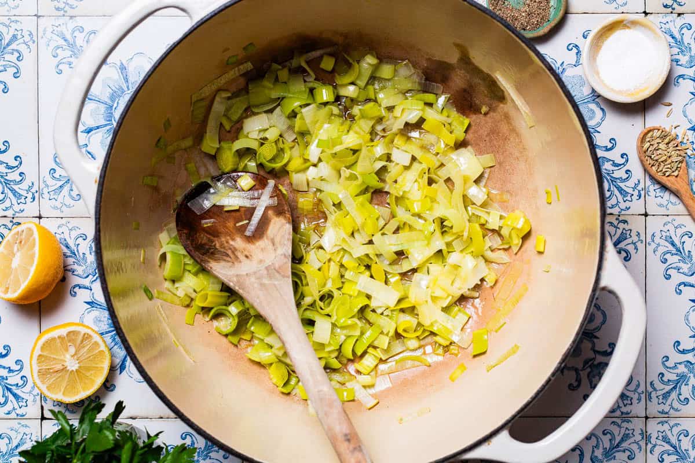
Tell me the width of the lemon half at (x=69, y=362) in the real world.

6.0 centimeters.

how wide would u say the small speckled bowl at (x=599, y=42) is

6.5 centimeters.

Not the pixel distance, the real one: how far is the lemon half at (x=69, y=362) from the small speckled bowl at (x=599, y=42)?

45.5 centimeters.

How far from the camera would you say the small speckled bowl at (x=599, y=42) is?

65.0 centimeters.

